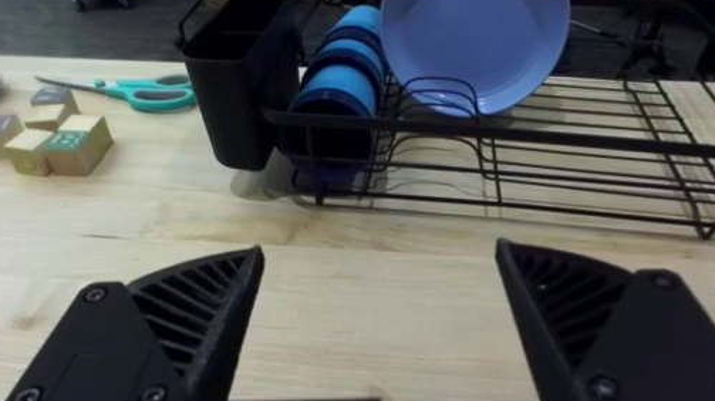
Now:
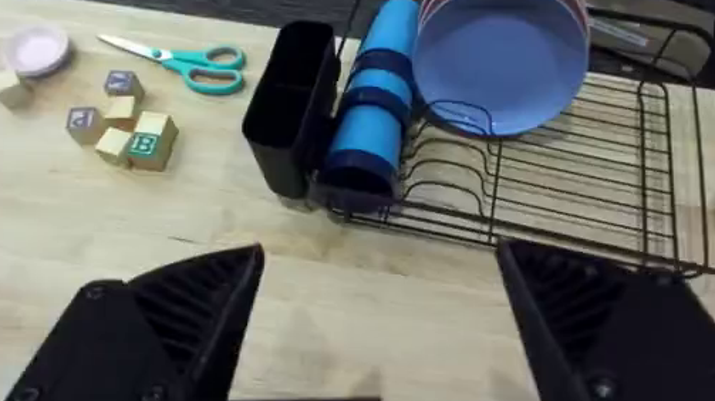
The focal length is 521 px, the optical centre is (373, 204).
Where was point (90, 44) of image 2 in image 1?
[25, 84]
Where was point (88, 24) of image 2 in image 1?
[28, 71]
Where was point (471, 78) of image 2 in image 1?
[446, 53]
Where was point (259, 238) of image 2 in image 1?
[206, 228]
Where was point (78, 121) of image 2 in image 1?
out of view
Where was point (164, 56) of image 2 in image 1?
[108, 85]
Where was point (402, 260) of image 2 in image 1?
[393, 237]
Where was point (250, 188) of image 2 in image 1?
[197, 184]
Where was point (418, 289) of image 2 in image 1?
[418, 264]
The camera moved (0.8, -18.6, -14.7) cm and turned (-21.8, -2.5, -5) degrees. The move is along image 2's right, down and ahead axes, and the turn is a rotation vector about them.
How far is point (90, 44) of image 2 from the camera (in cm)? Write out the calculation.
Same point in image 1: (25, 84)
Lens distortion: small
Corrected for the turn = (25, 84) rotated by (21.8, 2.5, 5) degrees = (16, -187)
Parallax in y = -187 - 44 = -231 px
Pixels from centre = -187 - 204 = -391 px
Depth = (focal length * move down - pixels from centre * move ahead) / parallax = (521 * (-18.6) - (-391) * (-14.7)) / (-231) = (-9690.6 - 5747.7) / (-231) = -15438.3 / (-231) = 66.8 cm
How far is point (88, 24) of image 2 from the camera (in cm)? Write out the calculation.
Same point in image 1: (28, 71)
Lens distortion: small
Corrected for the turn = (28, 71) rotated by (21.8, 2.5, 5) degrees = (17, -205)
Parallax in y = -205 - 24 = -229 px
Pixels from centre = -205 - 204 = -409 px
Depth = (focal length * move down - pixels from centre * move ahead) / parallax = (521 * (-18.6) - (-409) * (-14.7)) / (-229) = (-9690.6 - 6012.3) / (-229) = -15702.9 / (-229) = 68.6 cm
